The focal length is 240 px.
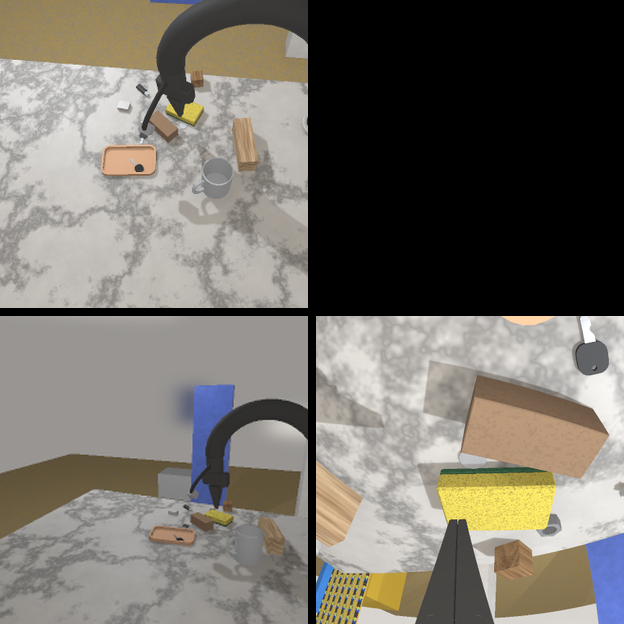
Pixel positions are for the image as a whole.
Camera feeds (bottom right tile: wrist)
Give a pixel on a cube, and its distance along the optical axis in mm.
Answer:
(513, 560), 278 mm

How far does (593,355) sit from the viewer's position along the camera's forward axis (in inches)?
5.18

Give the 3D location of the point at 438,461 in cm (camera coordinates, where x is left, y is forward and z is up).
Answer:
(2.8, 21.2, 0.8)

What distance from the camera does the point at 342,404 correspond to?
17.7 centimetres

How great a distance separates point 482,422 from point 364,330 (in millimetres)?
105

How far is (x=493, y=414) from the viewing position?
0.442ft

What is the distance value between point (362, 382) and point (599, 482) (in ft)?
0.761

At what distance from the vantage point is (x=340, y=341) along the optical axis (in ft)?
0.456

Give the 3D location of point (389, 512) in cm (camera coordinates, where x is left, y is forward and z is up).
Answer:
(9.8, 27.7, -5.2)

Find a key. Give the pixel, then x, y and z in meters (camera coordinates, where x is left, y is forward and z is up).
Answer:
(591, 351), at (-0.080, 0.130, 0.077)

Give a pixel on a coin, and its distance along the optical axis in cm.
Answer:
(472, 461), 20.6 cm

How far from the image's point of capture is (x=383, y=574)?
211.2 centimetres

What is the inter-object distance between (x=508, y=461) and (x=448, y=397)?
0.064m

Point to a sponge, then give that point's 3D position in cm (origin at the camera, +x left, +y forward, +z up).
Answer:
(497,497), at (-2.3, 20.1, -2.3)

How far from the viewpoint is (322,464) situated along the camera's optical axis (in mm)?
230

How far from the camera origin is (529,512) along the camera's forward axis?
0.696ft

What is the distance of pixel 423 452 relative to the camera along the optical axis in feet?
0.678

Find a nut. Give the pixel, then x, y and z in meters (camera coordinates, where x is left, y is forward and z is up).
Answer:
[551,530], at (-0.094, 0.260, -0.070)

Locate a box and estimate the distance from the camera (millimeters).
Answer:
[531, 429], 139 millimeters
